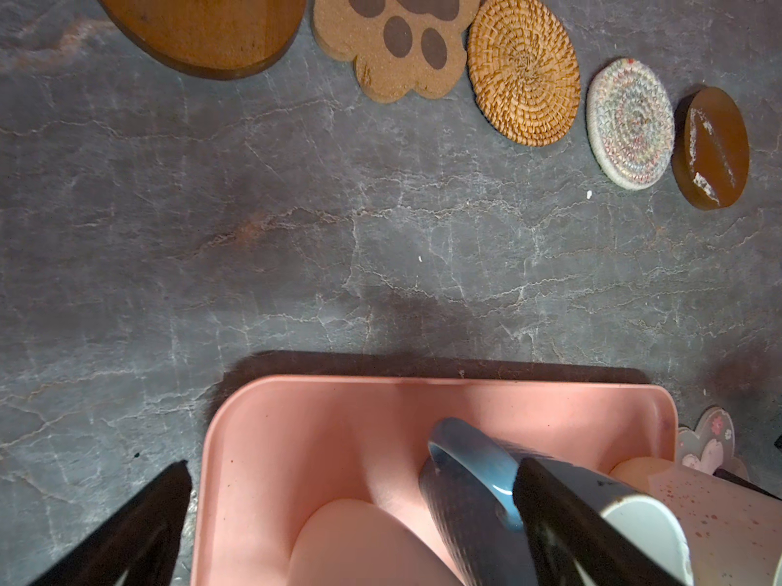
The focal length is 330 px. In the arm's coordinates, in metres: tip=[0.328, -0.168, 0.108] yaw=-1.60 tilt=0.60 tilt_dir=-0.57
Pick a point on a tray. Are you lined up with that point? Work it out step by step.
Tray: at (308, 440)
Where the gripper would land if lowered straight down: (291, 395)
Offset right in the image ≈ 0.010 m
Offset up in the image ≈ -0.025 m
Image right, in the arm's axes = (cos(yaw), sin(yaw)) = (cos(-1.60), sin(-1.60)) = (-0.029, -1.000)
Image up, in the arm's axes = (-sin(yaw), cos(yaw)) = (1.000, -0.029)
Move = offset right × image right + offset up × image up = 0.010 × (-0.029, -1.000) + (-0.025) × (1.000, -0.029) = (-0.025, -0.009) m
Target = tip + move = (0.328, -0.168) + (-0.025, -0.009) = (0.303, -0.177) m
Distance to move = √((-0.025)² + (-0.009)²) = 0.027 m
Lined up (within 0.02 m)? 0.027 ≥ 0.02, so no
